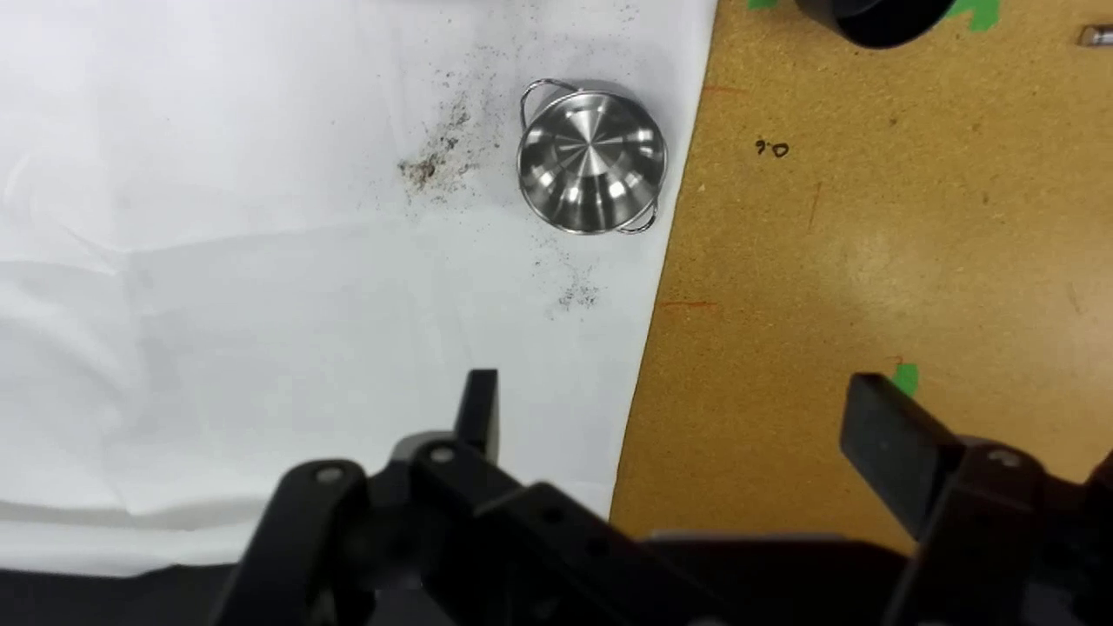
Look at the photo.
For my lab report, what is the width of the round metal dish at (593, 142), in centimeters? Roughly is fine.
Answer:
12
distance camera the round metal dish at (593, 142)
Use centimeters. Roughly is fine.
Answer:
53
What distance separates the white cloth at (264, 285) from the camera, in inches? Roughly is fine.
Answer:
25
